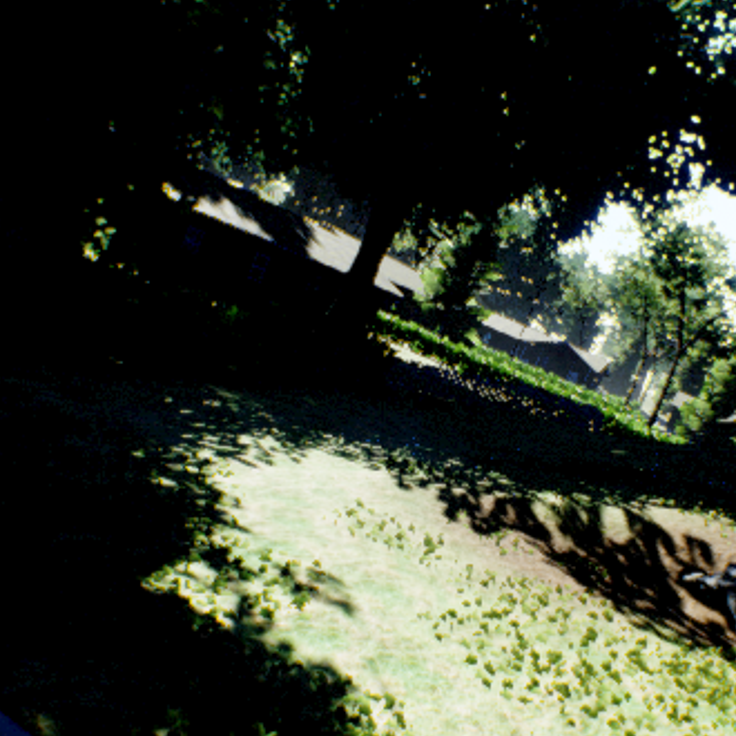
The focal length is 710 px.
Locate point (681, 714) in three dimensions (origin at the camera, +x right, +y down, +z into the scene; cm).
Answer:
(307, 342, 642)

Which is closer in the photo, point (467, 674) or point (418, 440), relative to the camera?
point (467, 674)

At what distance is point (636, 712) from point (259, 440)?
7755mm

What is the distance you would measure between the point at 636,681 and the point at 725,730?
99cm

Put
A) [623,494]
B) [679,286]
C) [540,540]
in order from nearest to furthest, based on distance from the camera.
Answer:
[540,540], [623,494], [679,286]

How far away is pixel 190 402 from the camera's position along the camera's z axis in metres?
15.1

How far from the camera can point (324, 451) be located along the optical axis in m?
12.7

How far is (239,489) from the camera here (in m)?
9.05

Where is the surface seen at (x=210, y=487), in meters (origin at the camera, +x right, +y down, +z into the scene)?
(-1.86, 1.49, 8.87)

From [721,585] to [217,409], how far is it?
1018 cm

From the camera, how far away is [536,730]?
5.41 m

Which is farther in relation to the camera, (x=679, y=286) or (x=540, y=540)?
(x=679, y=286)

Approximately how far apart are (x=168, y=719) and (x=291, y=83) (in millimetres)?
39295

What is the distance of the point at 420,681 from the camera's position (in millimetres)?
5565

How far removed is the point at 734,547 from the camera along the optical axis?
12134 mm

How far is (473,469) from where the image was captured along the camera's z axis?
14.2 metres

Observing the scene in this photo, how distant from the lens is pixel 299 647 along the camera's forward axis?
544 cm

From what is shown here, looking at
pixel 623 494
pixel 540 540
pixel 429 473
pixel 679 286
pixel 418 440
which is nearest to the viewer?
pixel 540 540

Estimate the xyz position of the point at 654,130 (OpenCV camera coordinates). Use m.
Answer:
(13.83, -11.24, 33.82)

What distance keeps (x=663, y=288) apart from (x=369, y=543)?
5544 centimetres

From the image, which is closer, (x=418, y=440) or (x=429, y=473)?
(x=429, y=473)

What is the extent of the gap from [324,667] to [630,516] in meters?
8.99

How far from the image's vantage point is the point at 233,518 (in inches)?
305
